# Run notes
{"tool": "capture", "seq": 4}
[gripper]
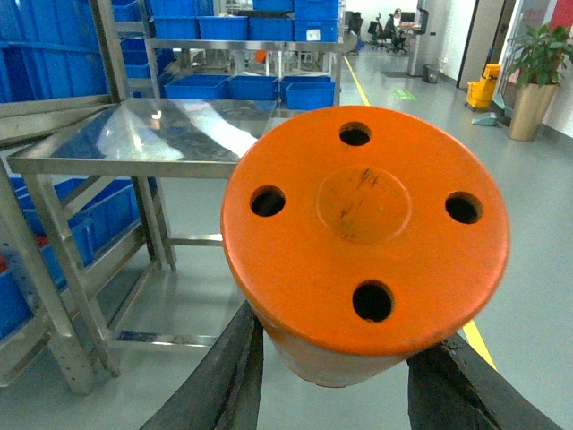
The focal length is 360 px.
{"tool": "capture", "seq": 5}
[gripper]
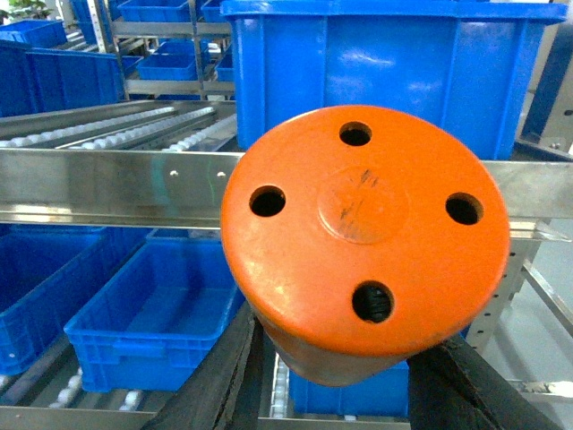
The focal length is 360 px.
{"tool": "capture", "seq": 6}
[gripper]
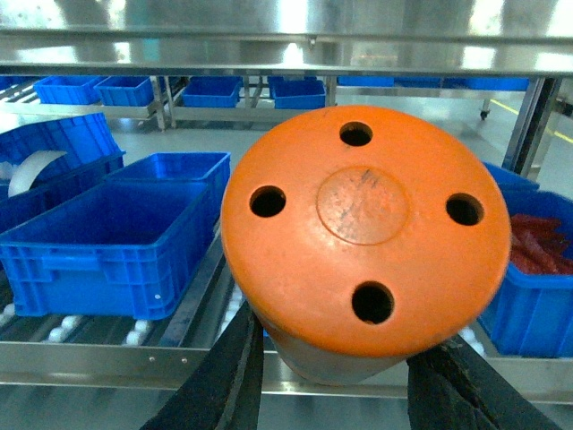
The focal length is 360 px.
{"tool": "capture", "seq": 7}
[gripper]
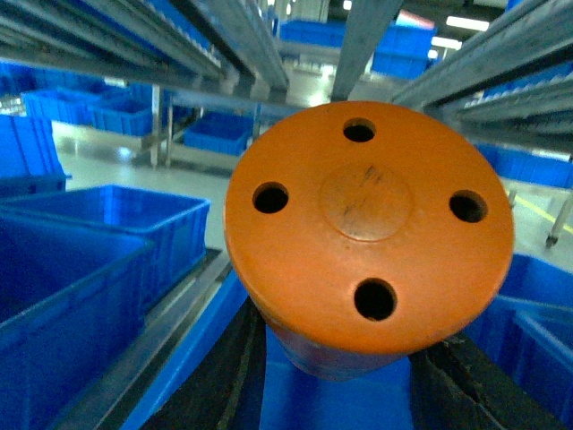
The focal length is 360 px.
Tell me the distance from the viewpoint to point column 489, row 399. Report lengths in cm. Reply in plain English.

Roughly 6.5 centimetres from the viewpoint.

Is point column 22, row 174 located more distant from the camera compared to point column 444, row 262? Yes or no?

yes

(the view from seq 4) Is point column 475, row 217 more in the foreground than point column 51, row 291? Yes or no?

yes

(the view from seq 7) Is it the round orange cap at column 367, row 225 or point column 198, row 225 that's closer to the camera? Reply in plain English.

The round orange cap at column 367, row 225, it seems.

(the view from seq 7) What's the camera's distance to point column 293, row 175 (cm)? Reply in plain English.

Close to 6.6 centimetres.

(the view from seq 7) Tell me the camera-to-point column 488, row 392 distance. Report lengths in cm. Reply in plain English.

Roughly 6.6 centimetres.

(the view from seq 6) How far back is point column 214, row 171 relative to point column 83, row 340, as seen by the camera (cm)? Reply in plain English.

45.5 centimetres.

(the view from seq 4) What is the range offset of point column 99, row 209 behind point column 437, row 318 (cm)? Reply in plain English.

Point column 99, row 209 is farther by 128.4 centimetres.

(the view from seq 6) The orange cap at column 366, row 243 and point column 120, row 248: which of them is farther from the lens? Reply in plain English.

Point column 120, row 248, by depth.

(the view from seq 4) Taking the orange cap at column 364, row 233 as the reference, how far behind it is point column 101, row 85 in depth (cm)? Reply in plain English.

117.9 centimetres more distance.

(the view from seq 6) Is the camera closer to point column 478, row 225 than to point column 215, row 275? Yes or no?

yes

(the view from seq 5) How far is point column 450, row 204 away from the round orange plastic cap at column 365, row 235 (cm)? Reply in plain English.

~1.7 centimetres

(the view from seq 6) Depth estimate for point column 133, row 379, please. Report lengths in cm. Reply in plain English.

Roughly 62.5 centimetres from the viewpoint.

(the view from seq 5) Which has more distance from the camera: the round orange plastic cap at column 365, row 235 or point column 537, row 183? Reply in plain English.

Probably point column 537, row 183.

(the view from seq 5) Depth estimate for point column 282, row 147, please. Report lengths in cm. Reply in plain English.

Close to 6.6 centimetres.

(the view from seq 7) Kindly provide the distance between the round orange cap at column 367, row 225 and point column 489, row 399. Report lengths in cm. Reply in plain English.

Around 3.9 centimetres, point to point.

